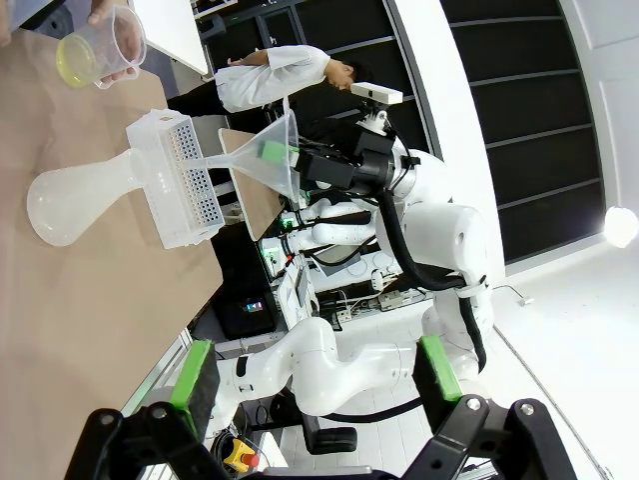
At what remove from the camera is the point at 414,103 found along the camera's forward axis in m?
4.637

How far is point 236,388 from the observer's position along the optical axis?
79.1cm

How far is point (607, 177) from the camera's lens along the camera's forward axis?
4.226m

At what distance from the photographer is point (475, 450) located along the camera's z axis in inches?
3.85

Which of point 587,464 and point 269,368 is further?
point 587,464

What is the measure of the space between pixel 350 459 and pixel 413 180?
282.7cm

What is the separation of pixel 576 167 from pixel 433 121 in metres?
2.446

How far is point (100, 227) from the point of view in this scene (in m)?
0.501

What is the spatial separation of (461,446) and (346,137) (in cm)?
40.3

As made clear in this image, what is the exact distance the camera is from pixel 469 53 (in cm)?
412.4

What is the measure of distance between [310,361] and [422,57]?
456.2cm

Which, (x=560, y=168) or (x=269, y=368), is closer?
(x=269, y=368)

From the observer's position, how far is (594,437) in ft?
6.306

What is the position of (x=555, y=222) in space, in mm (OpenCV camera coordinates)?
(3601, -355, 4666)

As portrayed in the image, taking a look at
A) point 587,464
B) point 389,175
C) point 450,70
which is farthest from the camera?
point 450,70

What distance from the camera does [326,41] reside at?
4.522 metres

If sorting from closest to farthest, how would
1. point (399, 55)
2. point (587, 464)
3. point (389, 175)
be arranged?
point (389, 175)
point (587, 464)
point (399, 55)

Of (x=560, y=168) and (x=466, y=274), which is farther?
(x=560, y=168)

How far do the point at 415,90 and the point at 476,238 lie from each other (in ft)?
15.343

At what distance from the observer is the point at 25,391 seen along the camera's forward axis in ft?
0.904

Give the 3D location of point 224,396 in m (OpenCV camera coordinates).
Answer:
(-0.226, 0.360, 0.796)

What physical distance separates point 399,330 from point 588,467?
280.2 centimetres

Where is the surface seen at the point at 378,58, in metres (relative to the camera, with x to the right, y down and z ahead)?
(0.842, -2.607, 4.533)
